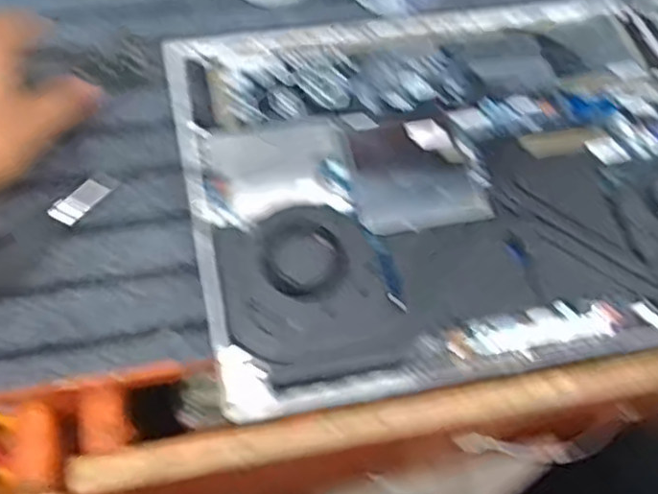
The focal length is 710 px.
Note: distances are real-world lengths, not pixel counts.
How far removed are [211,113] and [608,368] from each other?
0.284 m

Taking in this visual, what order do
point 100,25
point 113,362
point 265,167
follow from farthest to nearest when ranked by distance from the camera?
1. point 100,25
2. point 265,167
3. point 113,362

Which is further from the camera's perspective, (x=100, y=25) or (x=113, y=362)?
(x=100, y=25)

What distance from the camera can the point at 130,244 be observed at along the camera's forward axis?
16.72 inches

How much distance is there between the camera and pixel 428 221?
44.1 cm

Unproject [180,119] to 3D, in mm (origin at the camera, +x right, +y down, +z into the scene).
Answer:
(-97, -84, 449)

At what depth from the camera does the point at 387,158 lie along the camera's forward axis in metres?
0.456

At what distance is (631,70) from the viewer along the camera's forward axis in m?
0.516

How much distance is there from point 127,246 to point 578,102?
0.323 meters

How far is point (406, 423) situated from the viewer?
1.355ft

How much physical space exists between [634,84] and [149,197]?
13.83 inches

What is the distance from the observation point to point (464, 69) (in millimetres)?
495

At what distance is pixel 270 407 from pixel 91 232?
0.494 feet

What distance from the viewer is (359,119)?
1.534 ft

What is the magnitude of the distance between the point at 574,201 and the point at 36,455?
0.351 meters

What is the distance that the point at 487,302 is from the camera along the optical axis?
1.386 feet

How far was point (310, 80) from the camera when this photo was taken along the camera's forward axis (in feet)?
1.549

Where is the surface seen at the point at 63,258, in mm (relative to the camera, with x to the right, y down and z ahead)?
(-158, 6, 411)

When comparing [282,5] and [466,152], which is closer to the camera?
[466,152]

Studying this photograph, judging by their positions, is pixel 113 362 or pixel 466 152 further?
pixel 466 152

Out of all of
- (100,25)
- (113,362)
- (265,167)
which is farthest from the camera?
(100,25)

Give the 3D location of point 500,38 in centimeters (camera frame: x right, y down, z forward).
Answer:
(12.3, -15.3, 51.4)

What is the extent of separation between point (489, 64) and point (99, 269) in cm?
30.0
